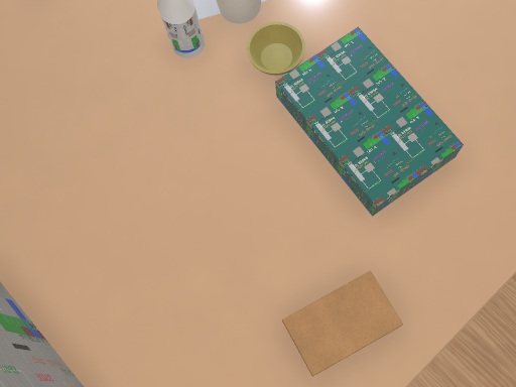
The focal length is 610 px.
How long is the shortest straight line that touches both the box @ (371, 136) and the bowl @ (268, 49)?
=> 0.9cm
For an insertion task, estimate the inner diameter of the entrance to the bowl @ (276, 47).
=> 7.5cm
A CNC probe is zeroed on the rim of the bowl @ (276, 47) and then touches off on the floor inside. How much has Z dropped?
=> 2.7cm
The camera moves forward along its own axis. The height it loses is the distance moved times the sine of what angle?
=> 72 degrees
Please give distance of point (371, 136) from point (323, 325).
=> 25.0cm
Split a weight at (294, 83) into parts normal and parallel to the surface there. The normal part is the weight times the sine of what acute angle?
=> 90 degrees
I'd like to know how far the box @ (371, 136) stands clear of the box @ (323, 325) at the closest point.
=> 7.7cm
